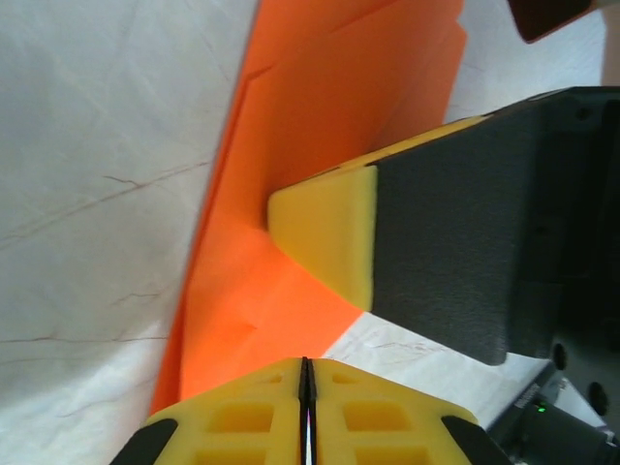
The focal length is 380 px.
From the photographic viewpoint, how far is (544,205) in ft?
0.273

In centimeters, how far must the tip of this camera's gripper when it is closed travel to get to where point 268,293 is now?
3.7

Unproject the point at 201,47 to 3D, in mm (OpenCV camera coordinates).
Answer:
(-24, -44, 90)

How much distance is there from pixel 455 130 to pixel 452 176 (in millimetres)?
11

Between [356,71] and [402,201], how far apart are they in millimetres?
60

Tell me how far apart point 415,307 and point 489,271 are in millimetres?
18

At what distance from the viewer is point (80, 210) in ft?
0.272

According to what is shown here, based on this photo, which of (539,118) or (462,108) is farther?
(462,108)

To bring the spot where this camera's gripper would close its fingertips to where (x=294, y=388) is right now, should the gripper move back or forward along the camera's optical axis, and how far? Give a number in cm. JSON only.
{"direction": "back", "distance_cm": 2.0}

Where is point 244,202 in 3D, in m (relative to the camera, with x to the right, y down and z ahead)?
(-0.017, -0.009, 0.109)

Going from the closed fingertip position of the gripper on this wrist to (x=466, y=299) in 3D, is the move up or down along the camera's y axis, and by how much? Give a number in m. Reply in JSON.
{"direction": "up", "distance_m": 0.020}

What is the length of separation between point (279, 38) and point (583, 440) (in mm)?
416

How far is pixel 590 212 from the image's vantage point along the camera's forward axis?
0.082 meters

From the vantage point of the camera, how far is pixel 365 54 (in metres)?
0.123

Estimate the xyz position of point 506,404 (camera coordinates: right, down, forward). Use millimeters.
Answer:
(188, 159, 350)

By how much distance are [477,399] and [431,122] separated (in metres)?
0.236

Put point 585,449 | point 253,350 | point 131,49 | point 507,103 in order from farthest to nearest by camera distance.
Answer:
point 585,449 > point 507,103 > point 253,350 > point 131,49

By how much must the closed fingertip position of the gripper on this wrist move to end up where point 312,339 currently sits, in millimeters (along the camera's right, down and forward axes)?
(2, 5, 53)

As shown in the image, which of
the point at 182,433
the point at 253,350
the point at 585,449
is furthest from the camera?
the point at 585,449

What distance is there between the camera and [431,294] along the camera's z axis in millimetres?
87

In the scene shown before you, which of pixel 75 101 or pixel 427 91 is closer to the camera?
pixel 75 101

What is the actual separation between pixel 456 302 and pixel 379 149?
63mm

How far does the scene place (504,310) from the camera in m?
0.085

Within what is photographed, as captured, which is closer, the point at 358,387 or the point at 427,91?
the point at 358,387

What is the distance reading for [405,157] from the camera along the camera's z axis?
81 millimetres

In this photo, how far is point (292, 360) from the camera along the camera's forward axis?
86 mm

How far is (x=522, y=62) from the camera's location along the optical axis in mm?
191
